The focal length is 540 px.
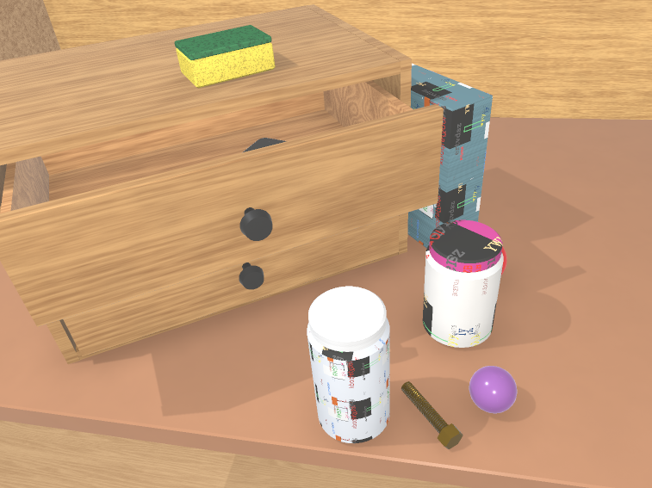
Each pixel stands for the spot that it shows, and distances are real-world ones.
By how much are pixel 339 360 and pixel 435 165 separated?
0.717 ft

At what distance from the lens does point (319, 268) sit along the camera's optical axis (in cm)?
64.9

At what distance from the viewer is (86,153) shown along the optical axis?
2.178 feet

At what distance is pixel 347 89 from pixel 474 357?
0.347 metres

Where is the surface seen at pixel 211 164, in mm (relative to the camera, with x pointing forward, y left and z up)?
(436, 92, 64)

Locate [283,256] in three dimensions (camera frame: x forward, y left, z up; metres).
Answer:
(0.617, 0.048, -0.014)

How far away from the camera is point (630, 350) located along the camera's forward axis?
1.822 feet

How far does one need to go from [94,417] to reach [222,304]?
17.3 cm

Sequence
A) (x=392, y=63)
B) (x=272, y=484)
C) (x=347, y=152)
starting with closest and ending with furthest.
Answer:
(x=347, y=152) < (x=392, y=63) < (x=272, y=484)

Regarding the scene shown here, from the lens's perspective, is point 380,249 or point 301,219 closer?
point 301,219

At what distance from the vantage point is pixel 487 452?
479mm

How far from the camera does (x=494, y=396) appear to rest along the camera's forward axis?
1.588ft

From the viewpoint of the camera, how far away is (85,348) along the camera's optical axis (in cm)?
58.0

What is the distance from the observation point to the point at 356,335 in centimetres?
41.4

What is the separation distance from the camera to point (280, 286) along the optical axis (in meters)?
0.640

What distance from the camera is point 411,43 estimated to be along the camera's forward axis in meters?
2.751

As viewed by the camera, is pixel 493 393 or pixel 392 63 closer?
pixel 493 393

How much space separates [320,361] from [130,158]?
0.399 metres

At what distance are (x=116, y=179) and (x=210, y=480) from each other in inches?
38.78

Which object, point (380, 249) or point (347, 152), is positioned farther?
point (380, 249)

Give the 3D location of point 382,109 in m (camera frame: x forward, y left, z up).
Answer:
(0.586, -0.062, 0.146)

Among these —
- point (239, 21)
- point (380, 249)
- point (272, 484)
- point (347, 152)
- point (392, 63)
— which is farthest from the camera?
point (272, 484)

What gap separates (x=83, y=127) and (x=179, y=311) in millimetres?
224
